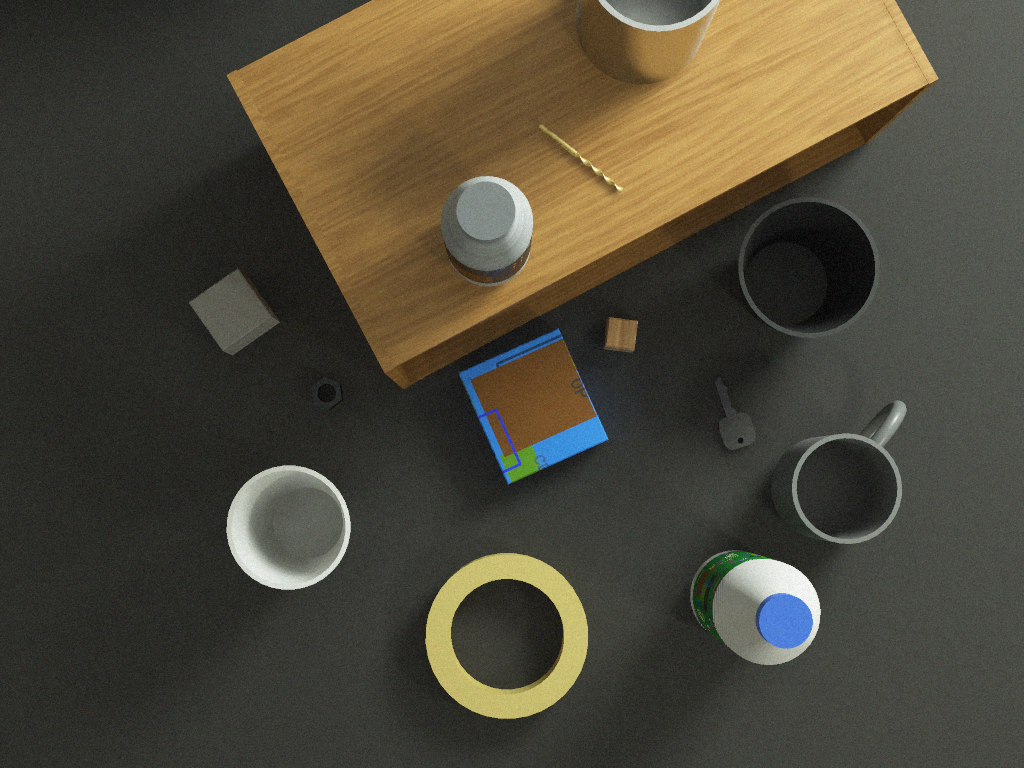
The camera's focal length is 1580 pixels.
The cup at (808, 267) has a depth from the camera of one thousand eighty millimetres.
The key at (733, 422) is at a depth of one thousand seventy-four millimetres.
The camera sees the point at (707, 17) at a depth of eight hundred twenty-five millimetres.
The point at (612, 15) lies at roughly eight hundred twelve millimetres from the camera.
